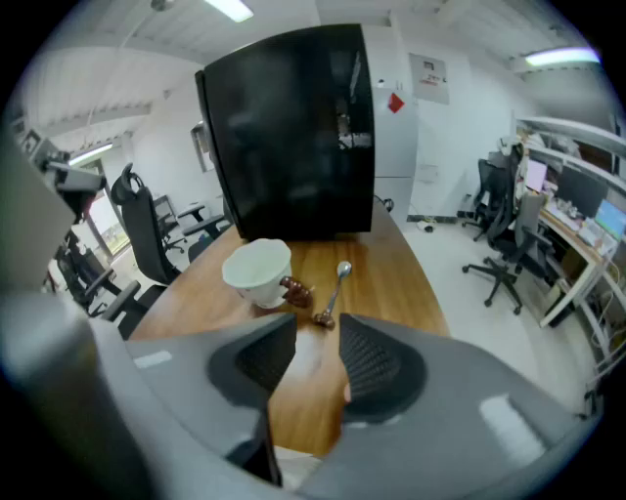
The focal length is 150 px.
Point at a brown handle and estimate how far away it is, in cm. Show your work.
Position in the image: (298, 296)
Endpoints: (281, 280), (308, 305)
Size in the image = √((308 − 281)² + (305 − 280)²) = 37 px
True size ≈ 4.9 cm
Depth = focal length × true size / size in the image = 150 × 4.9 / 37 = 19.9 cm
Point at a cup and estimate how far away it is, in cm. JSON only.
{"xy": [257, 270], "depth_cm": 25.1}
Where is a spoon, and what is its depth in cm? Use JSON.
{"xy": [323, 318], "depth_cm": 19.9}
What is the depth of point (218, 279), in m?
0.303
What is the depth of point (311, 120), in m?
0.227
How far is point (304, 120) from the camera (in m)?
0.228
